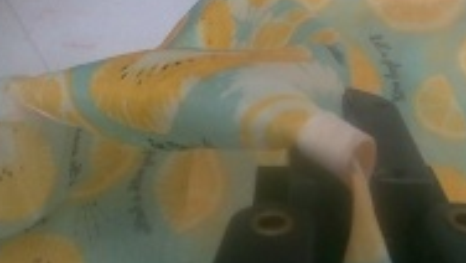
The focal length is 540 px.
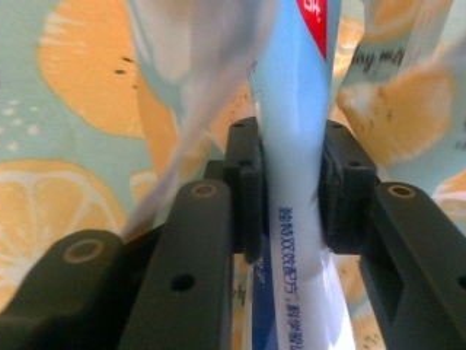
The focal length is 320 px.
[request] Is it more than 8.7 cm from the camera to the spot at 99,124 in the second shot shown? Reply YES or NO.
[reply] YES.
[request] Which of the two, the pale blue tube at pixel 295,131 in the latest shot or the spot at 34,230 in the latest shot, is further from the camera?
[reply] The spot at 34,230 in the latest shot.
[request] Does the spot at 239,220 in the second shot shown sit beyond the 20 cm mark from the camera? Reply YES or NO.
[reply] NO.
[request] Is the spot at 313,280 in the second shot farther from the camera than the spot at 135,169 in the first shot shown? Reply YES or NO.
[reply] NO.
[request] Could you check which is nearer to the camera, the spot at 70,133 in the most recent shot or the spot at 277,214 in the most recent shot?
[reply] The spot at 277,214 in the most recent shot.
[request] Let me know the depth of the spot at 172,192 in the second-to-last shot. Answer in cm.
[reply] Approximately 19.8 cm.
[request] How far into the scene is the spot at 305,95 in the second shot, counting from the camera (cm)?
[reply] Approximately 8.9 cm.
